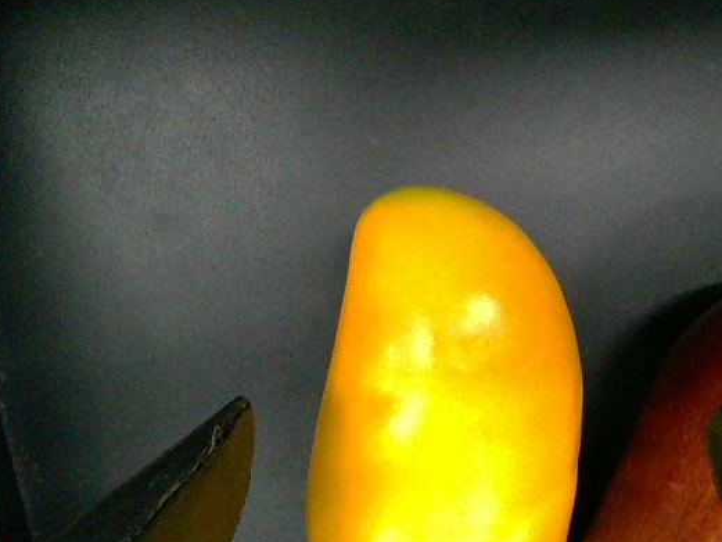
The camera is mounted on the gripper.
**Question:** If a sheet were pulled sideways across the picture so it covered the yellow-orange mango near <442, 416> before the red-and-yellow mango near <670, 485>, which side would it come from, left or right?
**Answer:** left

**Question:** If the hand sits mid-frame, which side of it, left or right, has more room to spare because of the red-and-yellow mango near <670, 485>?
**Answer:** left

